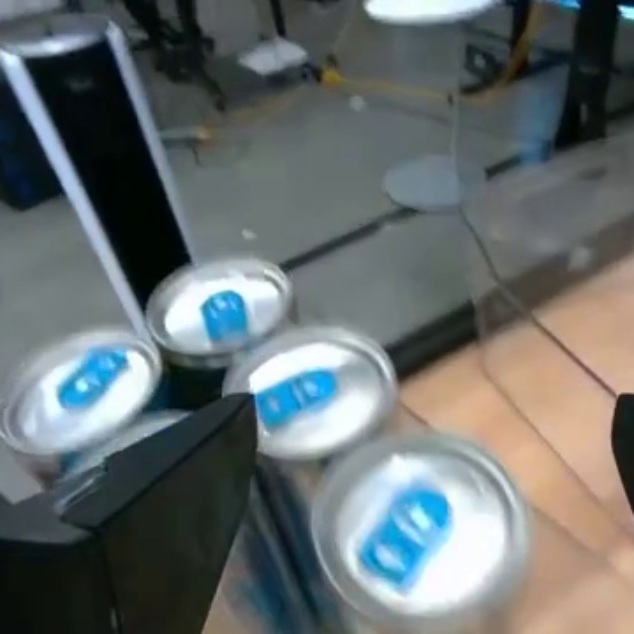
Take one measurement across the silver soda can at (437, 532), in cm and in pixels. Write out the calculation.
Physical size ≈ 5.2 cm
Endpoints: (312, 532), (527, 532)
Size in the image = 527 − 312 = 215 px
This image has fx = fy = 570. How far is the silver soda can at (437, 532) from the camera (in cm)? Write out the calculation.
Depth = focal length × physical size ÷ size in the image = 570 × 5.2 ÷ 215 = 13.8 cm
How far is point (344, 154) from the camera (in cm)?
238.8
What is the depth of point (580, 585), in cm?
25.4
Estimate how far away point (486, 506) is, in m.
0.142
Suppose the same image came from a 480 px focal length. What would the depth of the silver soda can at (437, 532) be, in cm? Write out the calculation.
Depth = focal length × physical size ÷ size in the image = 480 × 5.2 ÷ 215 = 11.6 cm
